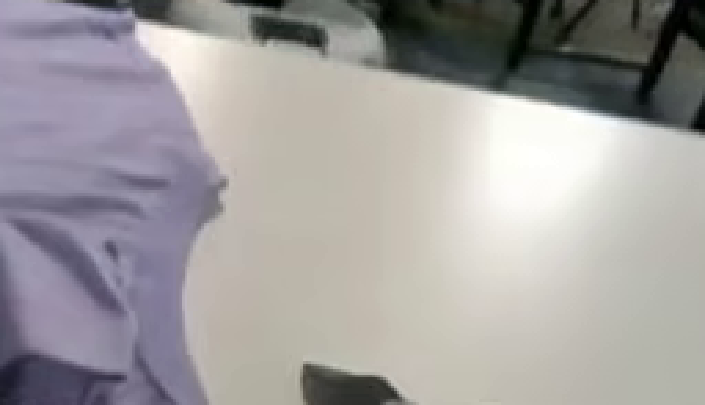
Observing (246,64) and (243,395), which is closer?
(243,395)

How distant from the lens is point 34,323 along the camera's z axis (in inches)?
9.52

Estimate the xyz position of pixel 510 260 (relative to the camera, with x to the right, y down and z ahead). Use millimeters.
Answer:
(60, 23, 375)

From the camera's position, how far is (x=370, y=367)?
290mm

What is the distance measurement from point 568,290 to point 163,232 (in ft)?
0.512

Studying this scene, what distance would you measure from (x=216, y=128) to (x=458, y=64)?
2.793 metres

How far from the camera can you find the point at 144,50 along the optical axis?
1.512 feet

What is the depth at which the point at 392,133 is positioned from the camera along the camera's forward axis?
0.456 meters

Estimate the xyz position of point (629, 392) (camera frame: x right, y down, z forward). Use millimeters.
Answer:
(89, 63, 318)

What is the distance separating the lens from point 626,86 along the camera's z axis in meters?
3.324

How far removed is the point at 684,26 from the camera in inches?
121.76

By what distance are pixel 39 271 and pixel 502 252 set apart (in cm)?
19.0

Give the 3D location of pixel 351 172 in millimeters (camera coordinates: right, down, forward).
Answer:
(-2, -13, 405)

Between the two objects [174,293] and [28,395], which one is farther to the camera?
[174,293]

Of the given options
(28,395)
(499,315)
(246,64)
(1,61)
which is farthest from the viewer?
(246,64)

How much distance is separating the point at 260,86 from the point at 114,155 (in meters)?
0.122

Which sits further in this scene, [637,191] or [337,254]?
[637,191]

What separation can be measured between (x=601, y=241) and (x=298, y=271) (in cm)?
14.7

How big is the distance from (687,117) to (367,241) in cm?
303.8

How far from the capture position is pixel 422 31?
11.005ft

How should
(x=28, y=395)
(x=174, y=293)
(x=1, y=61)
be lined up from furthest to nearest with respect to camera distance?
1. (x=1, y=61)
2. (x=174, y=293)
3. (x=28, y=395)

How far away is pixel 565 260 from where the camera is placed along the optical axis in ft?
1.268

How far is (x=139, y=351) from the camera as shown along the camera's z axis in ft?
0.860
